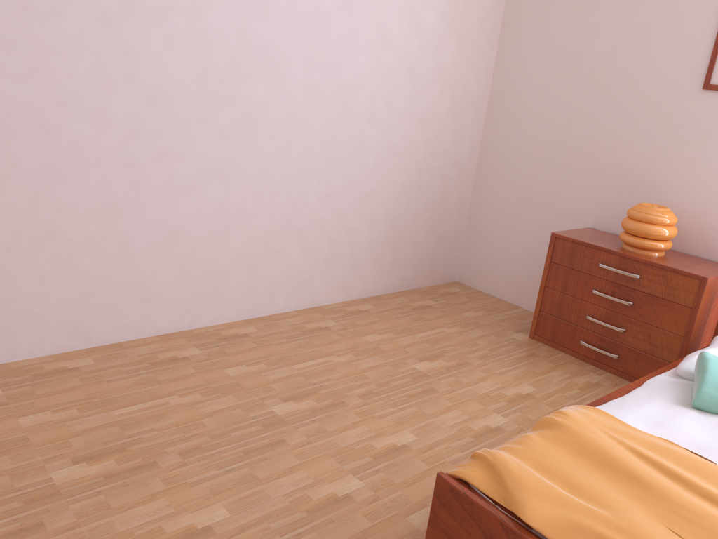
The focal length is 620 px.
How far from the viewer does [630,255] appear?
305cm

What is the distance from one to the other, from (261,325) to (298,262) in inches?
16.4

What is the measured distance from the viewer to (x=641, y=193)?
3.39 meters

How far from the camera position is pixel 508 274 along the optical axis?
409cm

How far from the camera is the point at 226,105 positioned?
2854 mm

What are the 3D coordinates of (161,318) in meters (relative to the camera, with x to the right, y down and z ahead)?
(-0.94, 0.24, 2.96)

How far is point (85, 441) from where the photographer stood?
2.11 m

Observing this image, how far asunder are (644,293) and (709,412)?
3.13 ft

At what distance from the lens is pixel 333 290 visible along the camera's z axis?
366 centimetres

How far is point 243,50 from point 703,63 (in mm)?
2255

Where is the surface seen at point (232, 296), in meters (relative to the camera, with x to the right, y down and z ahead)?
(-0.65, 0.14, 3.19)

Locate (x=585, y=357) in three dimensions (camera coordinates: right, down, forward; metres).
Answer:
(1.20, 0.47, 3.29)

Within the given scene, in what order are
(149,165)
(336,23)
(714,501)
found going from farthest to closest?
(336,23) > (149,165) > (714,501)

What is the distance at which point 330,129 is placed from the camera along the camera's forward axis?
3.29 m

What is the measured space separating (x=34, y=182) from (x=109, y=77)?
509 millimetres

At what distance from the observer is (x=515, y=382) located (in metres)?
2.96

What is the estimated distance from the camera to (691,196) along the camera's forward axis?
3.20 metres

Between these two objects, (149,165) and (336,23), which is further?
(336,23)

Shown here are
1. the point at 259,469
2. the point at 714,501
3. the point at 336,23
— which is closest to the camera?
the point at 714,501

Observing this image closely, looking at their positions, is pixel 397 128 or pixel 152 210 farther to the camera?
pixel 397 128

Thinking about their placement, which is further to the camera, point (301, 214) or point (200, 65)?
point (301, 214)

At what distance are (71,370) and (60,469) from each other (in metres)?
0.69

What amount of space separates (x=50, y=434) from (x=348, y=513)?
1.06 meters
